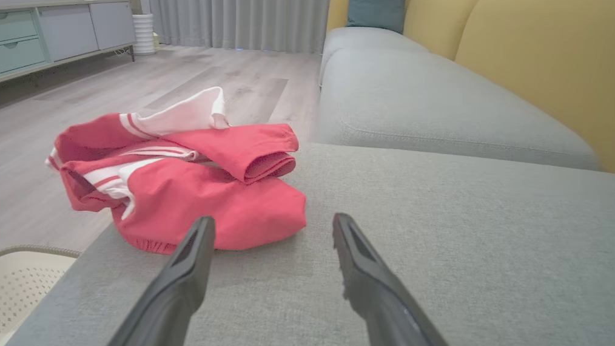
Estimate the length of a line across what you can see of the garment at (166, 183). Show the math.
Actual span ≈ 18.3 cm
Opposite edges: (73, 207), (288, 153)
Span in the image = √((288 - 73)² + (207 - 153)²) = 222 px
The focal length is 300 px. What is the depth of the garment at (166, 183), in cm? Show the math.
Distance from the camera = focal length × actual span / span in the image = 300 × 18.3 / 222 = 24.7 cm
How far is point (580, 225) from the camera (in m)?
0.279
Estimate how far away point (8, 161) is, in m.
1.122
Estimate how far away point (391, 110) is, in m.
0.642
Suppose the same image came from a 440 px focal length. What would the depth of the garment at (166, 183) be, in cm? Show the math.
Distance from the camera = focal length × actual span / span in the image = 440 × 18.3 / 222 = 36.3 cm
